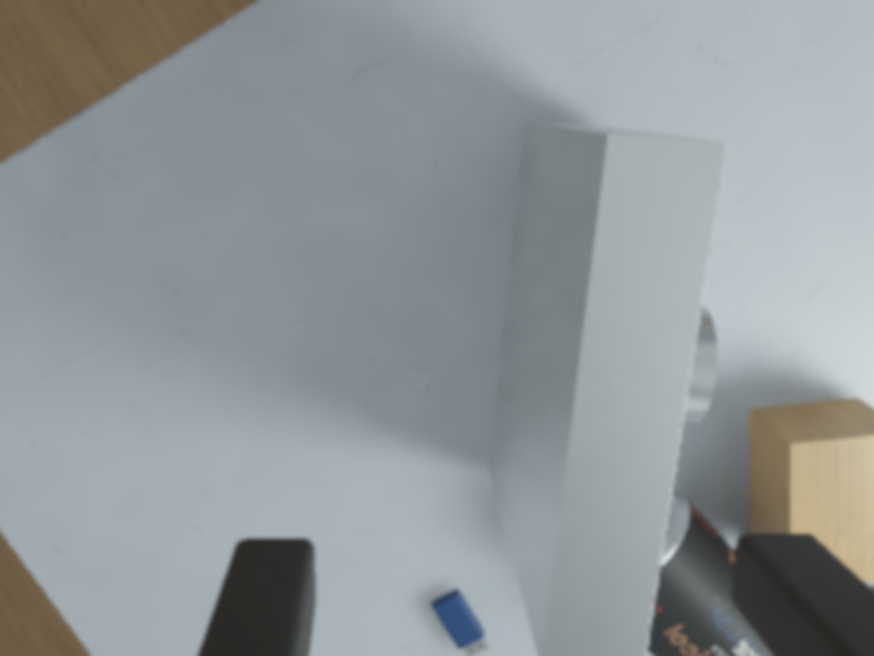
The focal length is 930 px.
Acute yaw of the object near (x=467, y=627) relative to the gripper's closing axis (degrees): 61
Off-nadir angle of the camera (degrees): 14
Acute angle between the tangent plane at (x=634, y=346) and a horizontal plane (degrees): 0
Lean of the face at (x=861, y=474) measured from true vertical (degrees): 90
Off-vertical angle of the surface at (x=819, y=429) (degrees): 1
